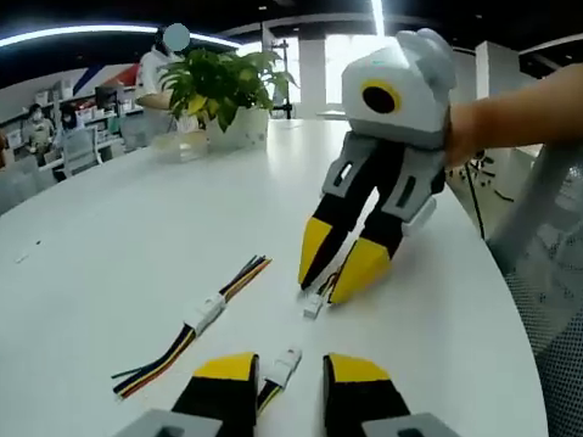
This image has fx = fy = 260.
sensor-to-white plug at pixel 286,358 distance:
131 mm
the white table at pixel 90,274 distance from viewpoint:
200 mm
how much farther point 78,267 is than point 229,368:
121 mm
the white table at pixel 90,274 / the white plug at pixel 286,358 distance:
216 mm
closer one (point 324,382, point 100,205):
point 324,382
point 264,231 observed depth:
271 mm
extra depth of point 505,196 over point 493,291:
2389 mm
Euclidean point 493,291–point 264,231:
234 mm
